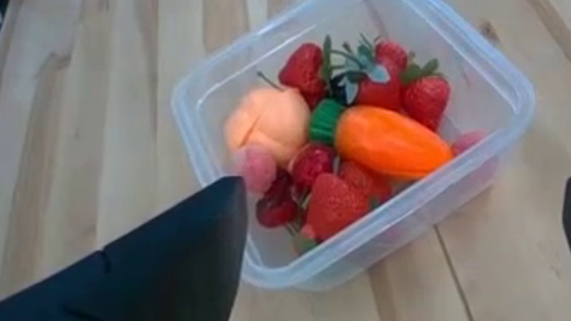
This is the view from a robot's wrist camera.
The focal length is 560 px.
Project the fingertip-to-orange carrot at 376,135 vector onto the approach axis: how long is it?
Roughly 7.8 in.

In which direction and by how much should the end effector translate sideways to align with the orange carrot at 376,135?
Left 0.3 in.

